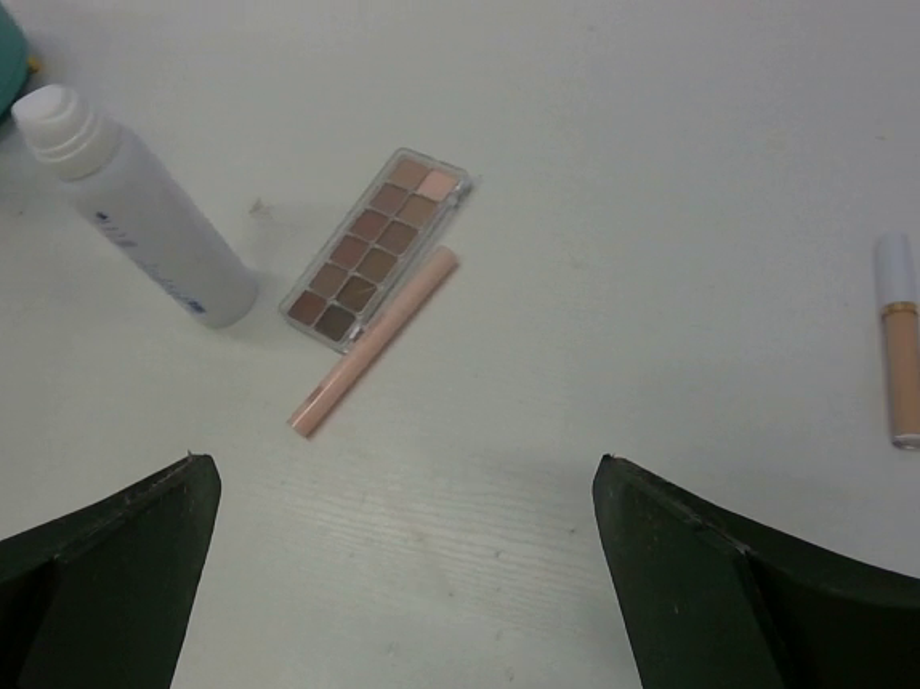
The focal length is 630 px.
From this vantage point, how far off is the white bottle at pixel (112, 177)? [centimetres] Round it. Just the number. 26
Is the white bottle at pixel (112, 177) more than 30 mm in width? yes
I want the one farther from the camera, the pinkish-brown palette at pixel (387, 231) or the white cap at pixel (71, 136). pinkish-brown palette
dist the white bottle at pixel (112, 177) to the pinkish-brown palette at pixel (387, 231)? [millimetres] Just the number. 154
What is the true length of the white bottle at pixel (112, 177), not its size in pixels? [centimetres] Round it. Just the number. 15
